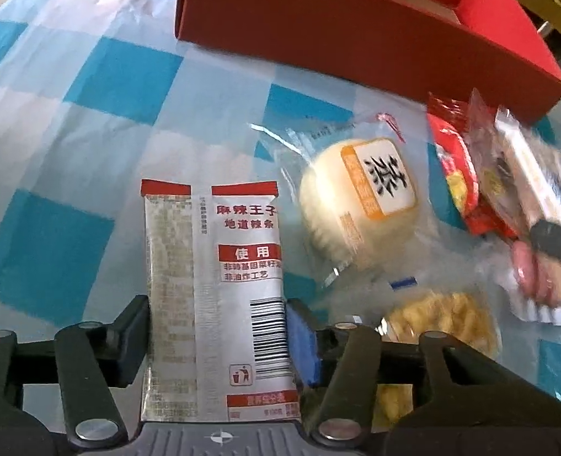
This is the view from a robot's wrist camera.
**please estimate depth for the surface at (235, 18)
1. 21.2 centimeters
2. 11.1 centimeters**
1

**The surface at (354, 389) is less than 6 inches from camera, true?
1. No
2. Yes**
2

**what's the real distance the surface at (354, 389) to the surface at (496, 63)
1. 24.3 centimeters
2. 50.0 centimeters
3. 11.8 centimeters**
1

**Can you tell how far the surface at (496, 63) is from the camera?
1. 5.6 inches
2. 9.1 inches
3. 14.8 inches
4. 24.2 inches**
2

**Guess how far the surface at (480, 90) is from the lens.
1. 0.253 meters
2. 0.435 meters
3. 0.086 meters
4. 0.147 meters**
1

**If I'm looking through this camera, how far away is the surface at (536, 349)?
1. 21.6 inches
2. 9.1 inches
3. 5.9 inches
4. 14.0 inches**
2

